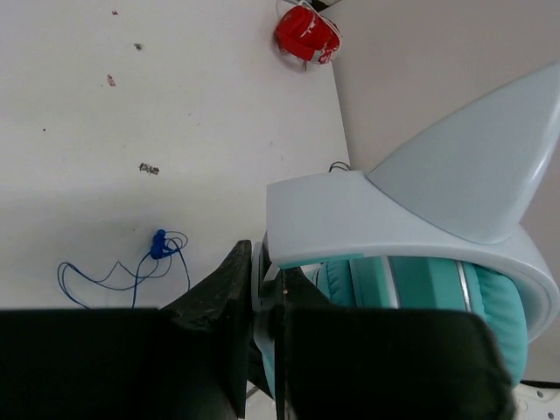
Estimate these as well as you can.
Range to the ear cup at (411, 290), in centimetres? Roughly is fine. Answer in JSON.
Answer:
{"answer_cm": 11}
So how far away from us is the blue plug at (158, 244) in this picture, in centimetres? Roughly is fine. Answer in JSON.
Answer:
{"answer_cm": 46}
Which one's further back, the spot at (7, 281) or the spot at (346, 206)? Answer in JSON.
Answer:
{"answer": "spot at (7, 281)"}
